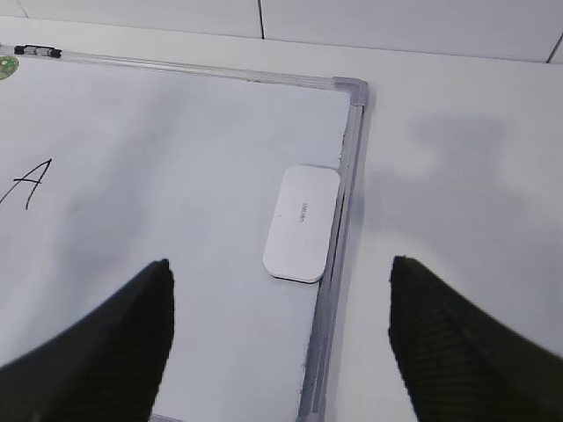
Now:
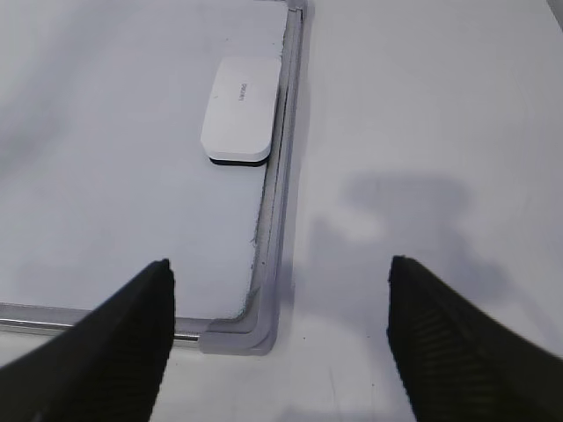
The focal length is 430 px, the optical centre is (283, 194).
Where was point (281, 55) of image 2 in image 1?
[340, 158]
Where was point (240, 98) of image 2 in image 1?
[300, 220]
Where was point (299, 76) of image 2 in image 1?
[355, 180]
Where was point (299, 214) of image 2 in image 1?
[346, 331]
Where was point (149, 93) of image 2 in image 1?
[222, 192]
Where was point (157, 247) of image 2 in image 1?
[224, 356]
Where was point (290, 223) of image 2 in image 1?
[337, 341]
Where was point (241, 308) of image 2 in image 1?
out of view
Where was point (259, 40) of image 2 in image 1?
[321, 137]
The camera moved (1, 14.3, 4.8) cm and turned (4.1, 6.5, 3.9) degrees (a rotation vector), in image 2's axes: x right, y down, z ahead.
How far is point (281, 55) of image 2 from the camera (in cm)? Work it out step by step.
Match in image 1: (340, 158)
Lens distortion: small
Without the rotation = (340, 158) rotated by (-4.1, -6.5, -3.9) degrees = (289, 187)
Shift in y = 187 - 55 = 132 px
Pixels from centre = 187 - 194 = -7 px
Depth = (focal length * move down - pixels from centre * move ahead) / shift = (430 * 14.3 - (-7) * 4.8) / 132 = (6149 - (-33.6)) / 132 = 6182.6 / 132 = 46.8 cm
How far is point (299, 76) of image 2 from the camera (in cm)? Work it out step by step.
Match in image 1: (355, 180)
Lens distortion: small
Without the rotation = (355, 180) rotated by (-4.1, -6.5, -3.9) degrees = (306, 208)
Shift in y = 208 - 76 = 132 px
Pixels from centre = 208 - 194 = 14 px
Depth = (focal length * move down - pixels from centre * move ahead) / shift = (430 * 14.3 - 14 * 4.8) / 132 = (6149 - 67.2) / 132 = 6081.8 / 132 = 46.1 cm
